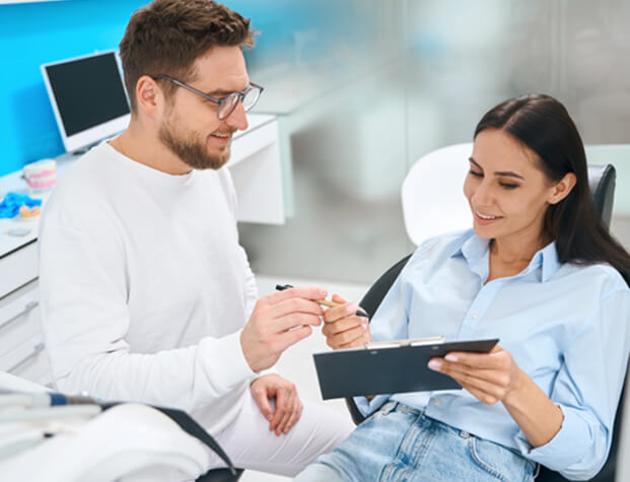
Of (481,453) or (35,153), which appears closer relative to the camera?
(481,453)

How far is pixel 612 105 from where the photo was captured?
2.74m

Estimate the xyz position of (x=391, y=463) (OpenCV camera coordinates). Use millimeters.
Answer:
(142, 415, 1228)

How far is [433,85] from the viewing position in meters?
2.95

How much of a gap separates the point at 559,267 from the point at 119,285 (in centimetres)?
90

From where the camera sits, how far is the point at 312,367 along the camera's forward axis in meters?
2.78

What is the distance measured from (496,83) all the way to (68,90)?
1.80m

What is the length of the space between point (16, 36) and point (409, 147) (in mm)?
1734

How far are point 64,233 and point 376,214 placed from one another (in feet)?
7.05

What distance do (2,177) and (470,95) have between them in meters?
1.98

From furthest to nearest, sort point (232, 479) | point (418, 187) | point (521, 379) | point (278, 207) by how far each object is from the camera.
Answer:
point (278, 207), point (418, 187), point (232, 479), point (521, 379)

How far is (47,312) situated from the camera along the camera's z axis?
1224 millimetres

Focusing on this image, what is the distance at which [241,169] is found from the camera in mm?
3434

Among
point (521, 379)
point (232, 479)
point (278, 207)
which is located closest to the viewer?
point (521, 379)

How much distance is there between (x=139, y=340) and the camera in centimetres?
138

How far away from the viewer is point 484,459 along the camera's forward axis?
1230mm

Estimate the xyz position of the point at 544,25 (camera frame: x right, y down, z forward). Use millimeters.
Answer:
(947, -888, 2717)

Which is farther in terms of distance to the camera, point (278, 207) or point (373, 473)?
point (278, 207)

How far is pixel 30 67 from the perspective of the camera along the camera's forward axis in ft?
8.74

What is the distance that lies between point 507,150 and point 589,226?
0.24m

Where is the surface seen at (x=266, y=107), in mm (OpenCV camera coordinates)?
(-249, -685, 3365)

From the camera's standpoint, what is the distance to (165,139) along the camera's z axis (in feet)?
4.64

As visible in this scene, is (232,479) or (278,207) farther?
(278,207)
